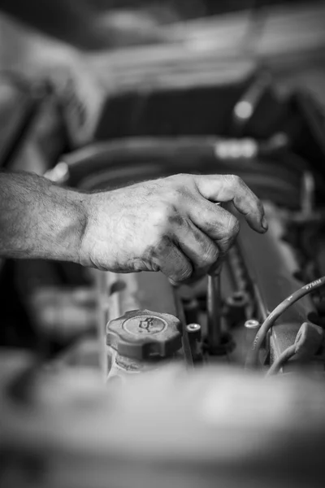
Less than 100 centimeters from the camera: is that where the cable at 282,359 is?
yep
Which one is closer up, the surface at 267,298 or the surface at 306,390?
the surface at 306,390
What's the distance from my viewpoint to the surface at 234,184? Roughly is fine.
70 centimeters
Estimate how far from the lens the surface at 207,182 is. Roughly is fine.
70 centimeters
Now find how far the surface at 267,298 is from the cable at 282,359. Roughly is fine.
14 centimeters
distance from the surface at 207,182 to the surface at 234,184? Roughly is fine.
2 centimeters
